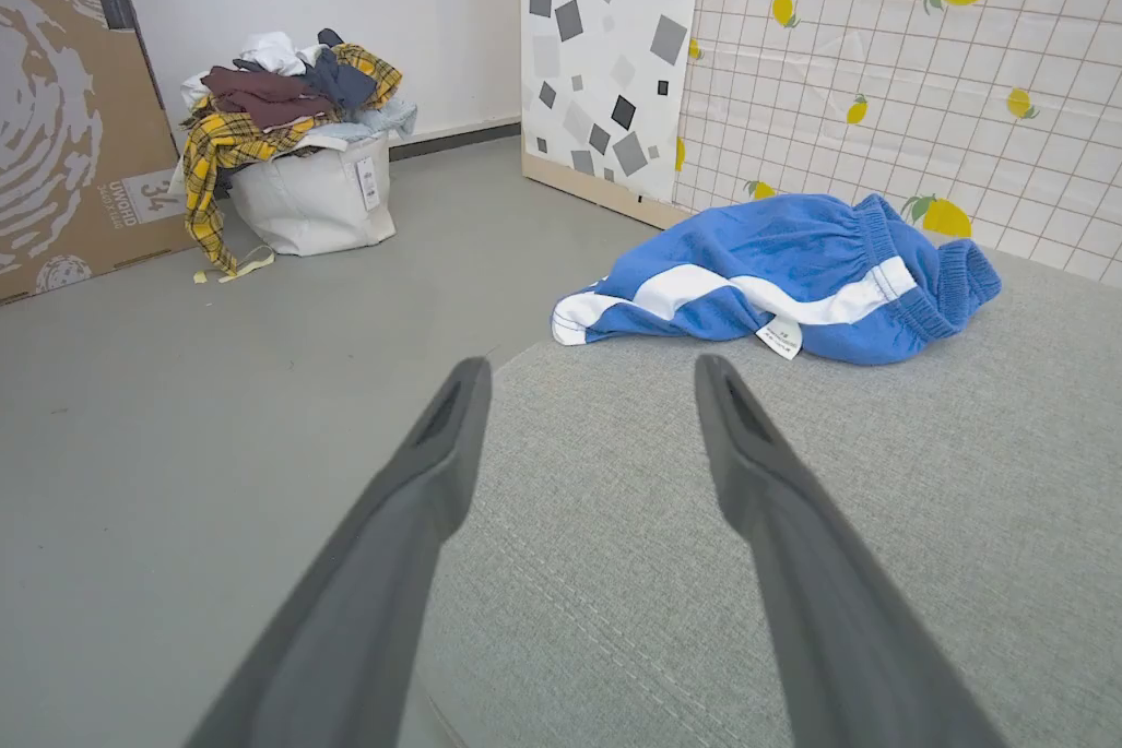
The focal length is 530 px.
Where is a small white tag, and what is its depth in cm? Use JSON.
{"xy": [779, 334], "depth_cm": 32.4}
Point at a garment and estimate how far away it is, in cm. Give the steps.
Position in the image: (274, 96)
Endpoints: (214, 94), (330, 109)
Size in the image = √((330 - 214)² + (109 - 94)²) = 117 px
True size ≈ 21.2 cm
Distance = focal length · true size / size in the image = 530 · 21.2 / 117 = 96.0 cm
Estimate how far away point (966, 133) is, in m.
0.83
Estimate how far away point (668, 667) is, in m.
0.20
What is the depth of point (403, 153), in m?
1.76
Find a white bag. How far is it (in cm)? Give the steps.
Position in the image: (298, 194)
Endpoints: (245, 220), (388, 186)
Size in the image = √((388 - 245)² + (220 - 186)²) = 147 px
True size ≈ 31.7 cm
Distance = focal length · true size / size in the image = 530 · 31.7 / 147 = 114.3 cm
